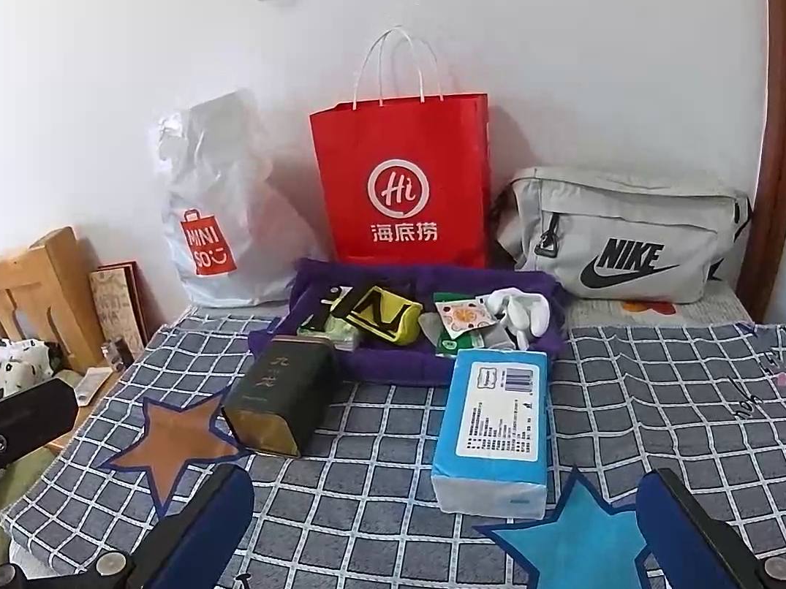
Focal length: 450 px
Q: A shout from the camera bounces off each object. Which of the grey NIKE pouch or the blue tissue pack sends its echo back quicker?
A: the blue tissue pack
Q: From the camera's view, is the claim 'the grey NIKE pouch is not right of the brown star' mistaken?
A: yes
Q: Between the claim that the blue tissue pack is further left than the brown star and the claim that the brown star is further left than the blue tissue pack, which is correct, the second claim or the first claim?
A: the second claim
Q: Sweeping your eyes across this photo in one direction, from which side, right or left, should you start so that the grey NIKE pouch is seen before the blue tissue pack?
A: right
Q: Towing the blue tissue pack and the grey NIKE pouch away from the lens together, is the grey NIKE pouch the trailing one?
A: no
